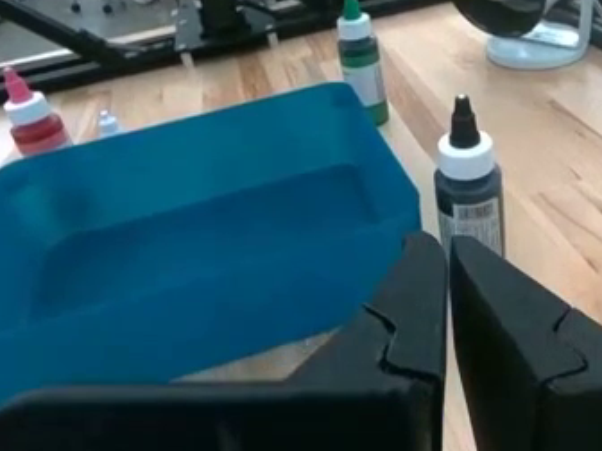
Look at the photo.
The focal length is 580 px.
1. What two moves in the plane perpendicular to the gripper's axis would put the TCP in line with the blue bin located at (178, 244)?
left 159 mm and down 147 mm
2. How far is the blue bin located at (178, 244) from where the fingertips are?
343 mm
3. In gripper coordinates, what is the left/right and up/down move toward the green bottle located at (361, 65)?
left 34 mm and down 44 mm
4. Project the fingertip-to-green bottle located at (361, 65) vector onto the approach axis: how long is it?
382 mm
